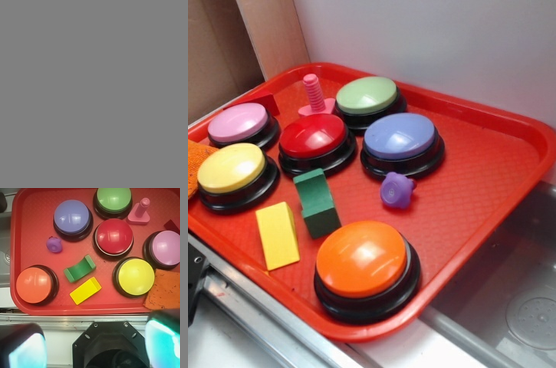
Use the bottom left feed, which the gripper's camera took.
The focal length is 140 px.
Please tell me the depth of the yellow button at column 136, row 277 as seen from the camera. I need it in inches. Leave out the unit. 10.1
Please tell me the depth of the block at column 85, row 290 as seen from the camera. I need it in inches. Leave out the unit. 10.8
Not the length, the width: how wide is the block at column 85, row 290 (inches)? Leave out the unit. 1.1
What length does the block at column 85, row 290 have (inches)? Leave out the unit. 2.5
